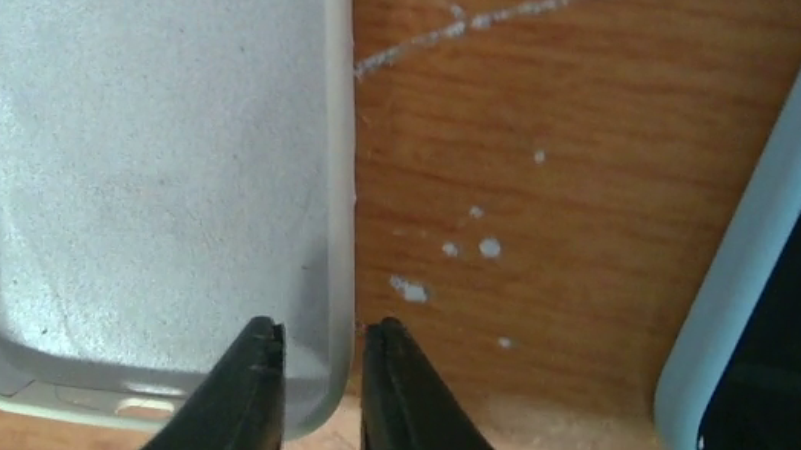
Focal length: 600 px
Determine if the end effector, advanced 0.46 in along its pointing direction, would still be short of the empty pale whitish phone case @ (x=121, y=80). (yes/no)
yes
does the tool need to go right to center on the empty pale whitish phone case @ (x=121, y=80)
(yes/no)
no
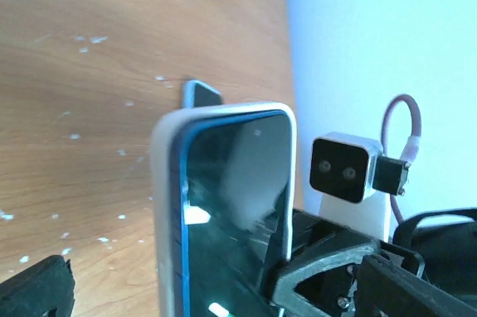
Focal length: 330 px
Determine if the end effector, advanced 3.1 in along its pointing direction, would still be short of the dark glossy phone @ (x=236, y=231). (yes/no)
no
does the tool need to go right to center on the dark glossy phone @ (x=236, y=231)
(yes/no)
yes
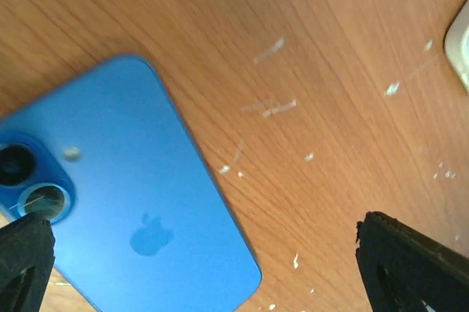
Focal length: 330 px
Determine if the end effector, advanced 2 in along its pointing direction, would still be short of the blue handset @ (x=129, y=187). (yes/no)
no
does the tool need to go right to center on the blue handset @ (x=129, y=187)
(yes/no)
no
